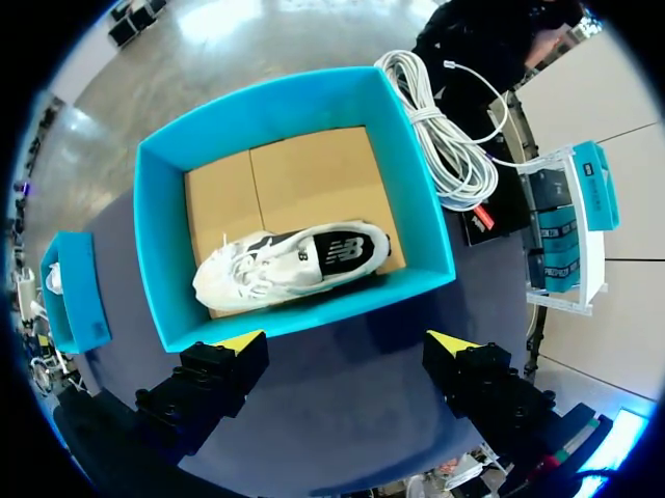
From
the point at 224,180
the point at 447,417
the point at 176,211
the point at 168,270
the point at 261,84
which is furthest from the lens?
the point at 447,417

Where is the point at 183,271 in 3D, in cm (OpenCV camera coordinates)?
(-26.1, 2.6, 27.8)

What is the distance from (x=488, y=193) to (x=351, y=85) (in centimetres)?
26.1

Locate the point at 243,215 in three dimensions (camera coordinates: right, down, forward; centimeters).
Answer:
(-17.1, -6.6, 33.0)

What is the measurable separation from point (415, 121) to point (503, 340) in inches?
20.17

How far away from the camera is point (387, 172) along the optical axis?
0.328 metres

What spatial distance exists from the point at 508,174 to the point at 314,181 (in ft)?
1.419

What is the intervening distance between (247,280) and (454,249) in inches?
13.76

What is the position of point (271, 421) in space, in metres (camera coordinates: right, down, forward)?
(-0.156, 0.346, 0.336)

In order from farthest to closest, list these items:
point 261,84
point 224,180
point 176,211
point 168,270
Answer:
point 224,180 → point 176,211 → point 168,270 → point 261,84

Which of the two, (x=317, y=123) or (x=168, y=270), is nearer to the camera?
(x=168, y=270)

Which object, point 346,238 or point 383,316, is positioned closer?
point 346,238

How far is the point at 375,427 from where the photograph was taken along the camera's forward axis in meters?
0.359

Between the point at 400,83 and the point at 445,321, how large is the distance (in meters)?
0.522

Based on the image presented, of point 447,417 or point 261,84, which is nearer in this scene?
point 261,84

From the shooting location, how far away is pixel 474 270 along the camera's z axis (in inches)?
14.94

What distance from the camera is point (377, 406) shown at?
35.9cm

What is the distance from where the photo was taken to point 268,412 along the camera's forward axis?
33.6 centimetres

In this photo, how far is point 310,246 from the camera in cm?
24.9

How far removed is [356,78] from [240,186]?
0.252m

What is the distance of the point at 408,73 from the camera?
0.297 metres

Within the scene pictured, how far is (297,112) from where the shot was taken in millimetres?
275

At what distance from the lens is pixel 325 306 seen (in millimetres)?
249
